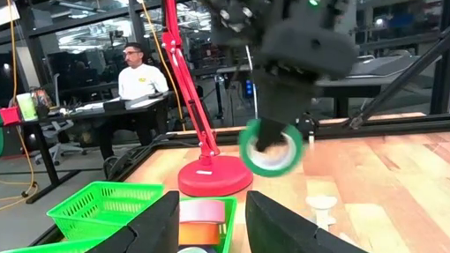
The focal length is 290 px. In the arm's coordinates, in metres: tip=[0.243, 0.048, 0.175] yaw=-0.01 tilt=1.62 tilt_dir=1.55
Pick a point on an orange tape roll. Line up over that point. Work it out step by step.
Orange tape roll: pixel (198, 234)
Going straight down, the gripper lands: below the picture
Gap right in the picture ~ -0.013 m
Gap up in the picture ~ 0.212 m
Picture right, in the arm's axes = (cos(yaw), sin(yaw)) = (cos(-0.01), sin(-0.01)) = (1.000, -0.010)
Picture up, in the arm's axes = (-sin(yaw), cos(yaw)) = (0.010, 1.000)
Move = gap right * picture right + gap up * picture up = -0.013 * (1.000, -0.010) + 0.212 * (0.010, 1.000) = (-0.011, 0.212) m
Target = tip + move = (0.243, 0.048) + (-0.011, 0.212) = (0.232, 0.260) m
Distance to move = sqrt((-0.011)**2 + 0.212**2) = 0.212 m
Already lined up (within 0.02 m)? 0.212 >= 0.02, so no
